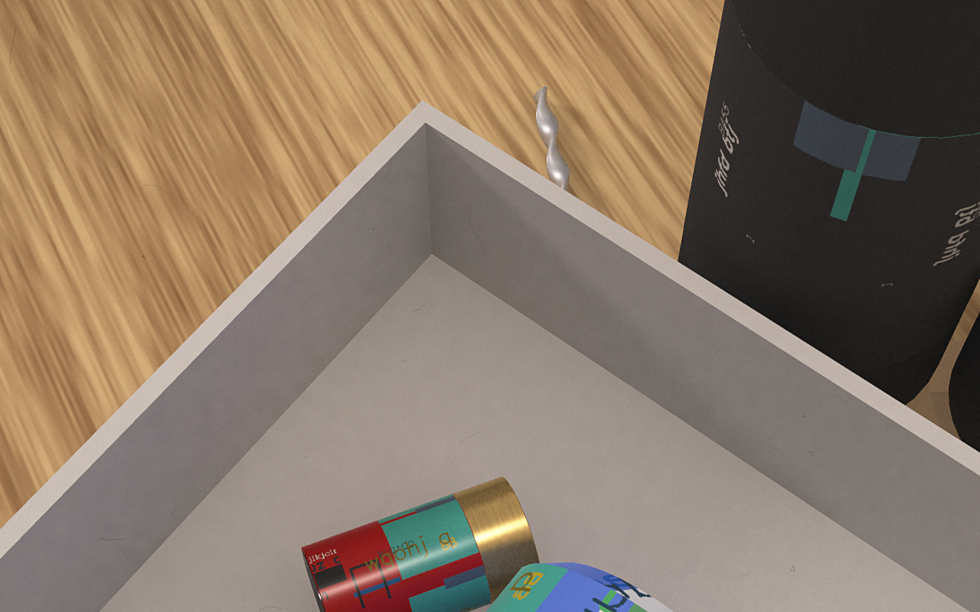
Quick check: how far is the battery at (426,555) from the spot at pixel (863,330) (cm)? 13.6
In this picture, how far from the camera is the spot at pixel (582,156) (cm)? 59.3
Would you say the battery at (426,555) lies more than 63 cm from where the camera is? nope
In this picture, how far from the camera is the spot at pixel (608,468) (cm)? 53.2
How far is the spot at pixel (391,243) located from the spot at pixel (608,468) (cm)? 9.5
Say how far the spot at pixel (86,186) is from the spot at pixel (356,415). (in cm) 12.8
